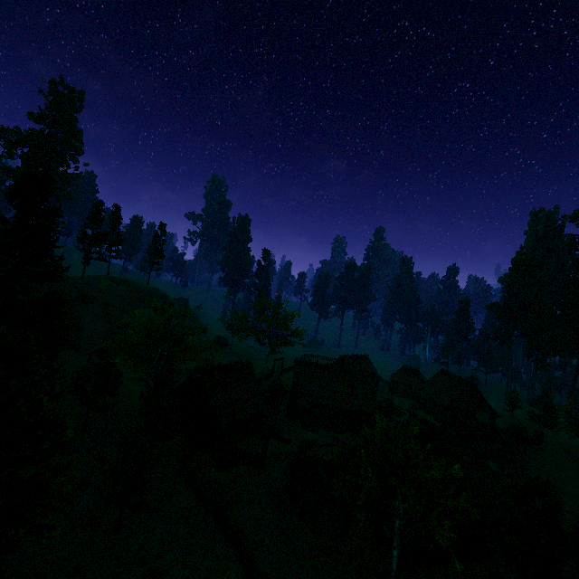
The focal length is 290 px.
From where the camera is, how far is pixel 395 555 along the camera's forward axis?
18.1 metres

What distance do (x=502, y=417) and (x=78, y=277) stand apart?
9163 cm

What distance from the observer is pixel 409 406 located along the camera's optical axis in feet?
193

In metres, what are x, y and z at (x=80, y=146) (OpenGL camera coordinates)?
(-45.92, 31.44, -63.47)

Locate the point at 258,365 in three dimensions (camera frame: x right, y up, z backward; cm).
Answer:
(-722, -1748, -6700)

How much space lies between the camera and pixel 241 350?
77.6 metres

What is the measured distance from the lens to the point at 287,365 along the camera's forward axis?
2894 inches

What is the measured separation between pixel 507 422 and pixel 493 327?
2523cm

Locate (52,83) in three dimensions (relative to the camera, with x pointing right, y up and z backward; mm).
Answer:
(-51295, 44456, -62531)

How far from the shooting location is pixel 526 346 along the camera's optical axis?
218 ft

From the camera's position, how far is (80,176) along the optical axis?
68.4m

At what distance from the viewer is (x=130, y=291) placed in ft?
206

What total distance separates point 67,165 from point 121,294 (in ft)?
106

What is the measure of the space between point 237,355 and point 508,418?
59913mm

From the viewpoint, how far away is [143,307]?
6512 cm

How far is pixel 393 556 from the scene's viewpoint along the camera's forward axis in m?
18.1
